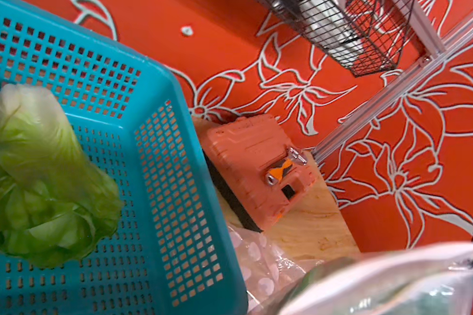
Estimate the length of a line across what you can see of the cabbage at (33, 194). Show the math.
Real size ≈ 15.8 cm
Edges: (22, 257), (51, 93)
Size in pixels = √((51 − 22)² + (257 − 93)²) = 167 px
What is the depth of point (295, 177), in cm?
68.0
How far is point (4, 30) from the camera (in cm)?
33.9
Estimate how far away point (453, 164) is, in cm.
76.9
